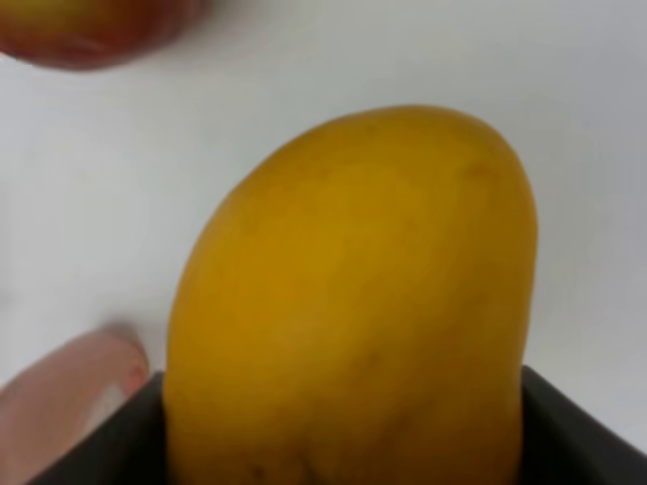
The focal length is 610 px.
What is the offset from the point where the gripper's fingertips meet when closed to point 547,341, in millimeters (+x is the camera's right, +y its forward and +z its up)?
(69, 83, 0)

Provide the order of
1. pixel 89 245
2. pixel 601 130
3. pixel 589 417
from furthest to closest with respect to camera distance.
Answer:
pixel 89 245, pixel 601 130, pixel 589 417

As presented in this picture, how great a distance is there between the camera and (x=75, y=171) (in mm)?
213

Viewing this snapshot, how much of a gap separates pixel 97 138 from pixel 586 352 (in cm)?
17.8

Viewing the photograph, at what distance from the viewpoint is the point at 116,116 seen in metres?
0.208

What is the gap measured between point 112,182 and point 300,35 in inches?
3.20

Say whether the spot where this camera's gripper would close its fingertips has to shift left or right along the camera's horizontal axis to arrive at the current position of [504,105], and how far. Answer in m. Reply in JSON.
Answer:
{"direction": "right", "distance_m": 0.052}

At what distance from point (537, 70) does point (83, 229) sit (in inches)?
6.29

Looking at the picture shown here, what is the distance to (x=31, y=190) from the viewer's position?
0.709 ft

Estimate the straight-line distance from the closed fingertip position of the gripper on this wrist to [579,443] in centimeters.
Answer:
4.2

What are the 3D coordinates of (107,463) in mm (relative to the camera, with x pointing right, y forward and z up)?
(-34, 98, -34)

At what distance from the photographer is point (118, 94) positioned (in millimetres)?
207

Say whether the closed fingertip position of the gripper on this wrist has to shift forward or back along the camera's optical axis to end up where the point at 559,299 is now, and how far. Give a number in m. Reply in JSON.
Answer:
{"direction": "forward", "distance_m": 0.080}

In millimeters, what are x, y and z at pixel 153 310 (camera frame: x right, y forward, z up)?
(-60, 217, -23)

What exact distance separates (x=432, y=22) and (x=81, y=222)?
136 mm

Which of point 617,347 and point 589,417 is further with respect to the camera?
point 617,347

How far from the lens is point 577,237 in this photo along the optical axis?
19.6 cm

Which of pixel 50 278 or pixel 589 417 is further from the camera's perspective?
pixel 50 278

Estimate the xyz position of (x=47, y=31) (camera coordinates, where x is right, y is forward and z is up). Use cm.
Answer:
(-6.1, 13.7, 4.8)

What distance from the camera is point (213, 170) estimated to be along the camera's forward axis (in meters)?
0.207

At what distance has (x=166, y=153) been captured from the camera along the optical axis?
0.208 meters

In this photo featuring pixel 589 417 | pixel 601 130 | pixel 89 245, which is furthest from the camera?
pixel 89 245

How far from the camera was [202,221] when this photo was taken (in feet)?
0.689

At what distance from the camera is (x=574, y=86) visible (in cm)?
18.8

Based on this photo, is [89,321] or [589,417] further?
[89,321]

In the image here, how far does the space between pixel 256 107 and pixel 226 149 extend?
0.056ft

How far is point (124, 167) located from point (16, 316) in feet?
0.229
